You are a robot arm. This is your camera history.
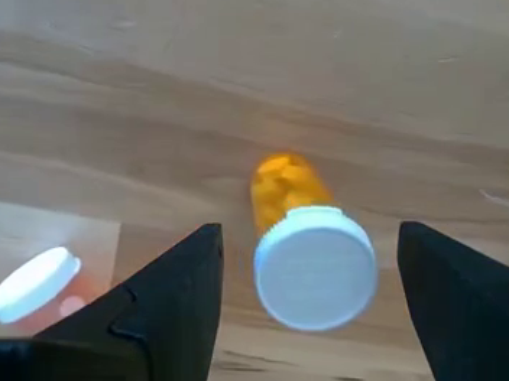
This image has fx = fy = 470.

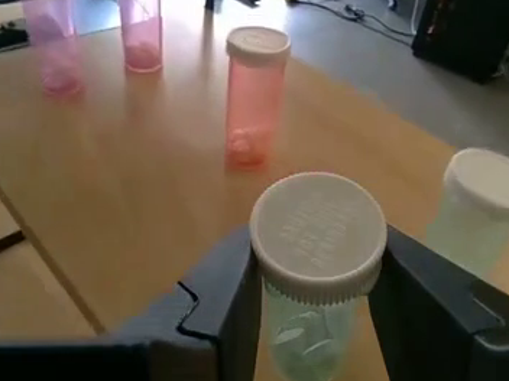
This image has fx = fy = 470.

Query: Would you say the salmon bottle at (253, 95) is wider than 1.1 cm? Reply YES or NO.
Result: YES
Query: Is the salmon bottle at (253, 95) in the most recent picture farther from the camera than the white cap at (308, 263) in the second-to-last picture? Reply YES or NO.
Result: YES
